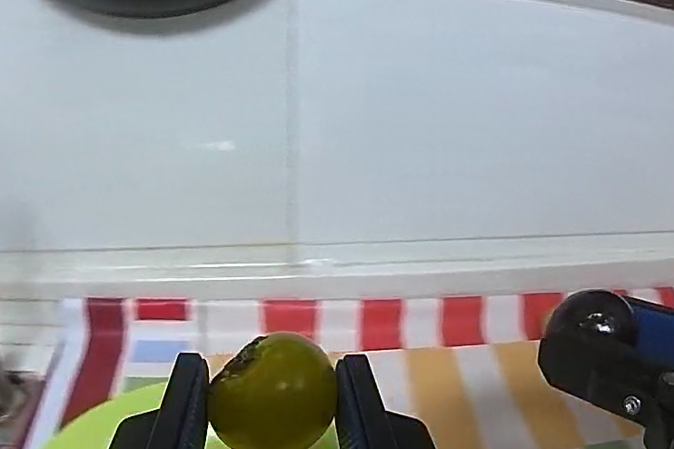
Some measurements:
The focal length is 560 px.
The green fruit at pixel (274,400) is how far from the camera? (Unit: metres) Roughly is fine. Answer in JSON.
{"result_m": 0.11}

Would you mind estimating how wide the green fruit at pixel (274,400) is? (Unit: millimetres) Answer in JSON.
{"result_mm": 30}

